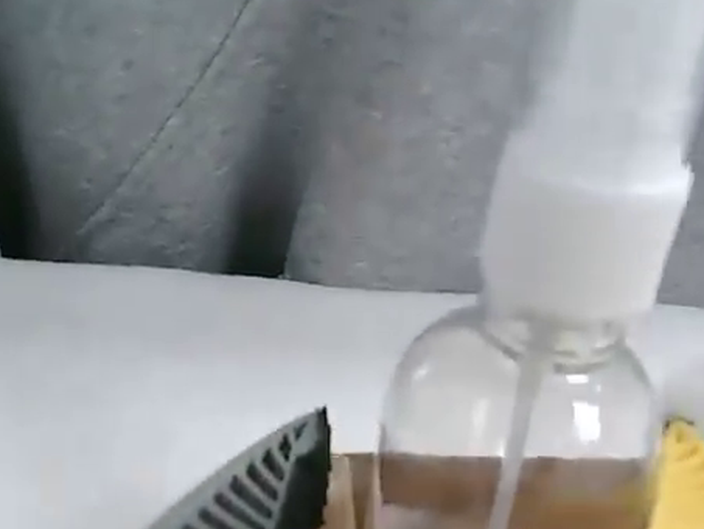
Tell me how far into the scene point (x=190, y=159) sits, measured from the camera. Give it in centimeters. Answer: Looks like 27.7 centimeters.
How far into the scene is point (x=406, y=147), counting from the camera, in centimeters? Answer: 27.9 centimeters, roughly.
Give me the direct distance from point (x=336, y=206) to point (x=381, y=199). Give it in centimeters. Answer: 1.9 centimeters or so.
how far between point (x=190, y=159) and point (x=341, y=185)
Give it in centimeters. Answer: Best guess: 6.0 centimeters.
